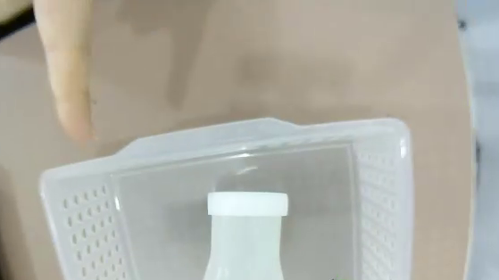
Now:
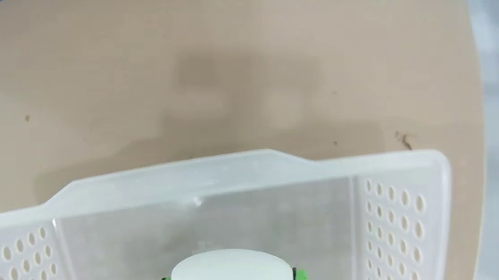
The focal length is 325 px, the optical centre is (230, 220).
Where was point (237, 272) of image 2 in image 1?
[251, 211]
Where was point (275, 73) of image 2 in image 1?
[288, 67]
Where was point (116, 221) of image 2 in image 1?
[163, 181]
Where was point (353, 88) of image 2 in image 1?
[351, 78]
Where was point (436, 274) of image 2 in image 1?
[406, 219]
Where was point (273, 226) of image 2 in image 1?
[286, 188]
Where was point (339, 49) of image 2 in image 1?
[340, 47]
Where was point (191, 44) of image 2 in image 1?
[222, 45]
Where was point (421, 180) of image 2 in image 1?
[392, 145]
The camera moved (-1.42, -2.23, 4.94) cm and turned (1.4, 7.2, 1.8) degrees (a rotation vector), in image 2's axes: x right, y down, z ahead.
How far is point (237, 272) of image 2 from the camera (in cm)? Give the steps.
Match in image 1: (251, 211)
Lens distortion: small
With the camera's turn undone = (251, 211) rotated by (-1.4, -7.2, -1.8) degrees = (210, 219)
Shift in y = 219 - 272 = -53 px
Pixels from centre = 219 - 220 = -1 px
Depth = (focal length * move down - pixels from centre * move ahead) / shift = (325 * (-2.23) - (-1) * 4.94) / (-53) = (-724.75 - (-4.94)) / (-53) = -719.81 / (-53) = 13.6 cm
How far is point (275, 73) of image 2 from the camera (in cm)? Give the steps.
Match in image 1: (288, 67)
Lens distortion: too large to triangulate
Depth ≈ 16.8 cm
